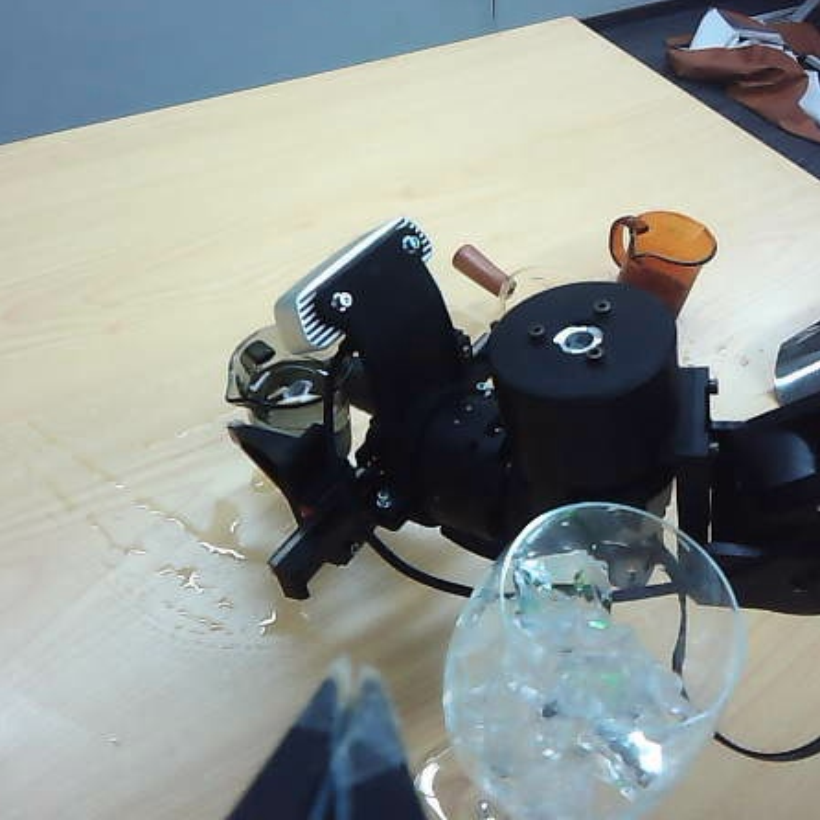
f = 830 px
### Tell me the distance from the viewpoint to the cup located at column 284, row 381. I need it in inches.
16 in.

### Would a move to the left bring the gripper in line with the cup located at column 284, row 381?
Yes.

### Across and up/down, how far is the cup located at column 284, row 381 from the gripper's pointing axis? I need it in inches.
2 in left and 5 in down.

